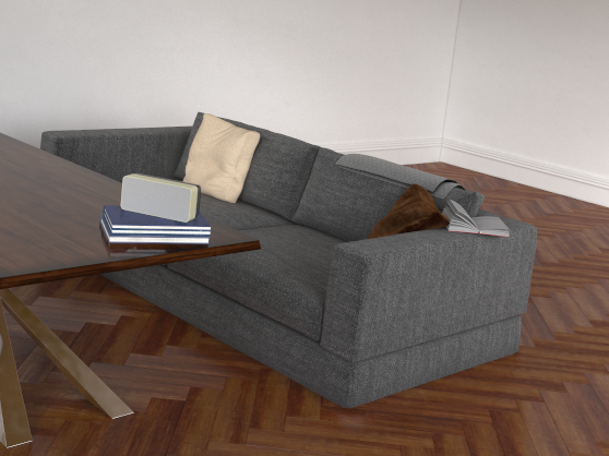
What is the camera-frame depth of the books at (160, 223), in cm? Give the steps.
Edge pixels: (102, 216), (210, 224)
Actual size across the line of sight ≈ 38.7 cm
Apparent size = √((210 - 102)² + (224 - 216)²) = 108 px
Focal length ≈ 970 px
Depth = focal length × actual size / apparent size = 970 × 38.7 / 108 = 347.6 cm
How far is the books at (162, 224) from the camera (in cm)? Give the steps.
Edge pixels: (101, 217), (210, 227)
Actual size across the line of sight ≈ 39.2 cm
Apparent size = √((210 - 101)² + (227 - 217)²) = 109 px
Depth = focal length × actual size / apparent size = 970 × 39.2 / 109 = 348.8 cm
